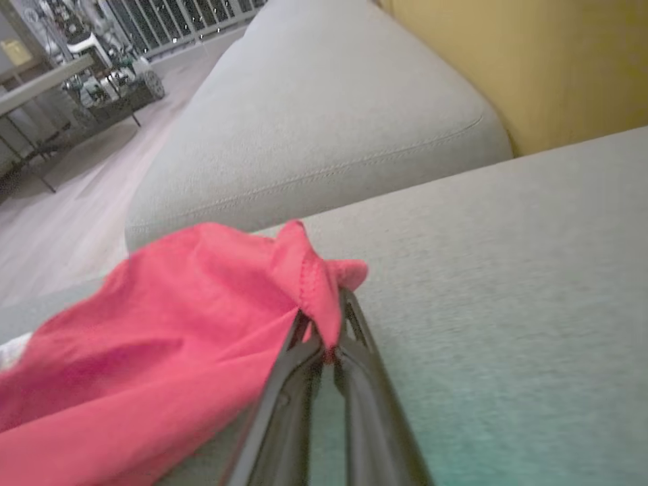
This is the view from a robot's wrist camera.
Need depth of point 511,237 from the camera. Give it in inches. No need to be exact. 7 inches
Need depth of point 235,181 from the camera. Give it in inches. No need to be exact. 17 inches
Need depth of point 533,314 from the camera. Give it in inches. No need to be exact. 6 inches
Need depth of point 352,127 from the camera. Give it in inches. No need to be exact. 17 inches
Need depth of point 129,144 from the camera. Give it in inches. No need to be exact. 78 inches
Need depth of point 52,196 from the camera. Give it in inches. No need to be exact. 69 inches
From where this photo was taken, how far away is point 7,79 (inches)? No need to be exact. 87 inches
Measure point 352,127 to point 129,144, straight line. Give it in inches. No need to be exact. 79 inches
